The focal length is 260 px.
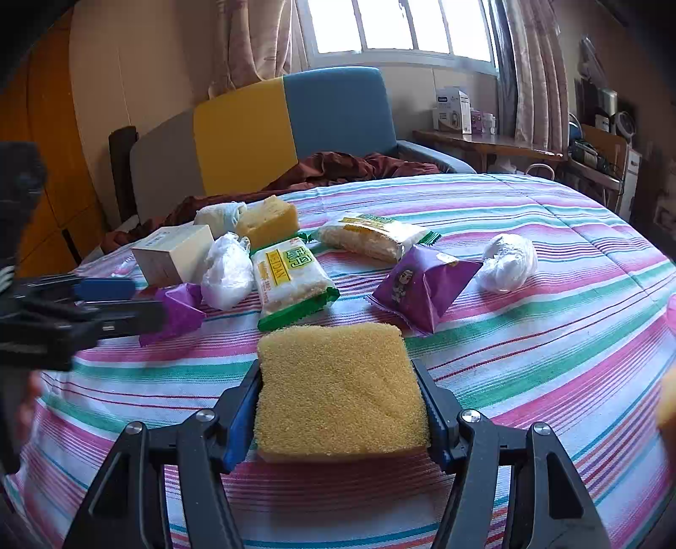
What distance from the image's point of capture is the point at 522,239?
0.490 ft

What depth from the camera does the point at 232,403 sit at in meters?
0.079

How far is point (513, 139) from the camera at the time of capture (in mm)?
855

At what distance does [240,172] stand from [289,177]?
1.359ft

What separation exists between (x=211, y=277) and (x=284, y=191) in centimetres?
31.3

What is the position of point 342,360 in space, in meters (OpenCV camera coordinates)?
(0.002, 0.024, 0.095)

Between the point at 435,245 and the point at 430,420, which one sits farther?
the point at 435,245

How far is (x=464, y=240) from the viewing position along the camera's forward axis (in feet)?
0.726

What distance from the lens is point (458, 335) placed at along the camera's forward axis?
13.5cm

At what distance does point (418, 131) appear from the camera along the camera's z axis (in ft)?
3.174

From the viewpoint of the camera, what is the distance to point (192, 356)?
152mm

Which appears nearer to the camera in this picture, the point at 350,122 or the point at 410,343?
the point at 410,343

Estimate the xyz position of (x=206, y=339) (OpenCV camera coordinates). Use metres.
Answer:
(-0.090, 0.030, 0.164)

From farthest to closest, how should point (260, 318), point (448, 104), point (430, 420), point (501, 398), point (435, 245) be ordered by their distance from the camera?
point (448, 104)
point (435, 245)
point (260, 318)
point (501, 398)
point (430, 420)

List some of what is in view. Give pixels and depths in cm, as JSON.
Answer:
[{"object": "yellow sponge", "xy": [338, 389], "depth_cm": 8.7}, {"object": "green-edged snack pack", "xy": [292, 279], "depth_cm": 17.4}]

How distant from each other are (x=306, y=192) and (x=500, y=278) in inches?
13.47

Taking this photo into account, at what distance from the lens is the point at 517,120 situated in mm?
882

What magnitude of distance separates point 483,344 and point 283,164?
2.919ft
